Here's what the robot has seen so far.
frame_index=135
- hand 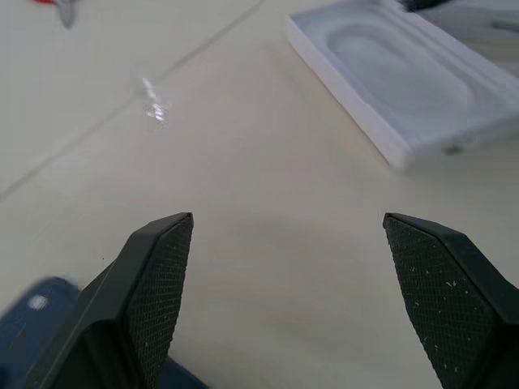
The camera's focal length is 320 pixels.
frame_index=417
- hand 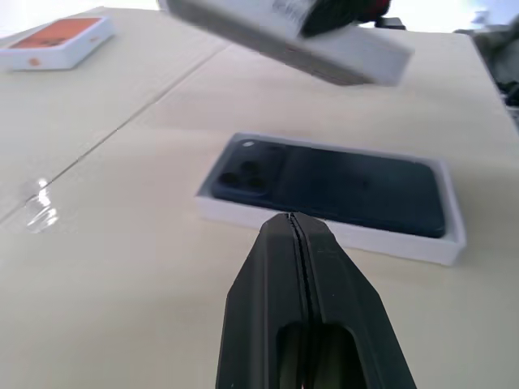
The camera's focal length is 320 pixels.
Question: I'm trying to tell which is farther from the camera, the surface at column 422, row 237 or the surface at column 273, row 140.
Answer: the surface at column 273, row 140

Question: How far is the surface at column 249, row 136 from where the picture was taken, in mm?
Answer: about 276 mm

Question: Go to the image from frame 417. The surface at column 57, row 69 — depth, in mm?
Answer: about 443 mm

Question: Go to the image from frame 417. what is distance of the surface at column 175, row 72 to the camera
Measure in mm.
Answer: about 435 mm

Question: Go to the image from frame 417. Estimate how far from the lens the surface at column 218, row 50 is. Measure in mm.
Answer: about 499 mm

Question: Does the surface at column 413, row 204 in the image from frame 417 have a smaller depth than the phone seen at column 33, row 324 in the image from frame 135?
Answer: no

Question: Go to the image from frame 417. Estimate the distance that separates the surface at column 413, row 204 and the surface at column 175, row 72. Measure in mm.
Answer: about 361 mm

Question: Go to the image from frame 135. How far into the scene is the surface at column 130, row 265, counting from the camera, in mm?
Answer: about 65 mm

